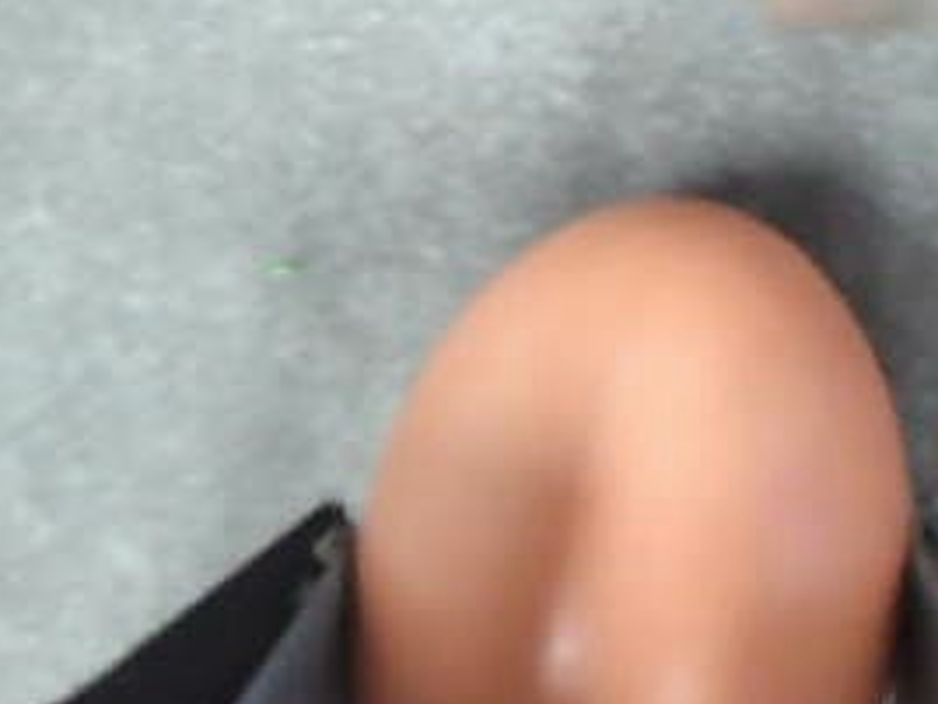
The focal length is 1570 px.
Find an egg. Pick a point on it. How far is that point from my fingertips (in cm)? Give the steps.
Where the fingertips would meet: at (643, 545), depth ≈ 13.4 cm
Egg: at (635, 541), depth ≈ 10.3 cm
Forward = object depth - fingertip depth = 10.3 - 13.4 = -3.1 cm
Right of the fingertips ≈ 0.0 cm
Down from the fingertips ≈ -0.6 cm
Straight-line distance = sqrt(forward^2 + right^2 + down^2) = sqrt((-3.1)^2 + 0.0^2 + (-0.6)^2) = 3.2 cm
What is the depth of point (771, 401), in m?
0.110
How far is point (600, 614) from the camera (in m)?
0.102
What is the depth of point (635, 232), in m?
0.119
